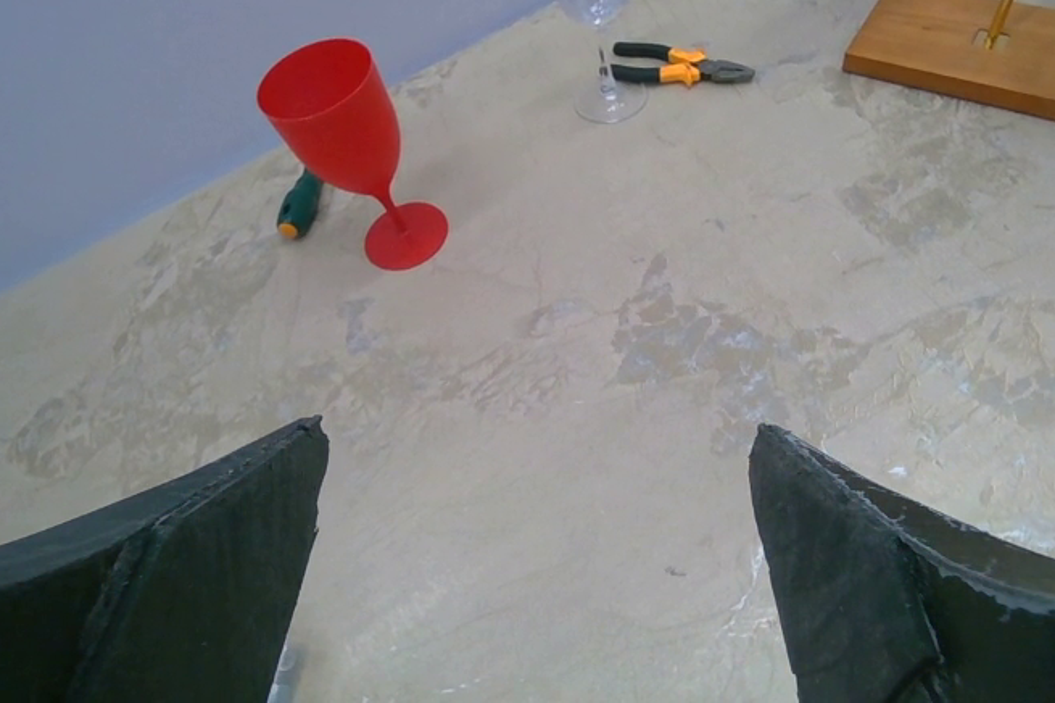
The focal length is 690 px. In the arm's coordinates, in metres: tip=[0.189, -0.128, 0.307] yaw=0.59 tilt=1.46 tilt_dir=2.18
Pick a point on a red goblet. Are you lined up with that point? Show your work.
Red goblet: pixel (330, 113)
Where the gripper would land if lowered straight down: (649, 663)
Gap right in the image: about -0.171 m
Gap up in the image: about 0.298 m
Image right, in the arm's axes = (cos(yaw), sin(yaw)) = (cos(0.59), sin(0.59)) = (0.831, 0.556)
Image up, in the arm's axes = (-sin(yaw), cos(yaw)) = (-0.556, 0.831)
Move = gap right * image right + gap up * image up = -0.171 * (0.831, 0.556) + 0.298 * (-0.556, 0.831) = (-0.308, 0.153) m
Target = tip + move = (0.189, -0.128) + (-0.308, 0.153) = (-0.119, 0.025) m
Length of the move = sqrt((-0.308)^2 + 0.153^2) = 0.344 m
Lined up (within 0.02 m)? 0.344 >= 0.02, so no
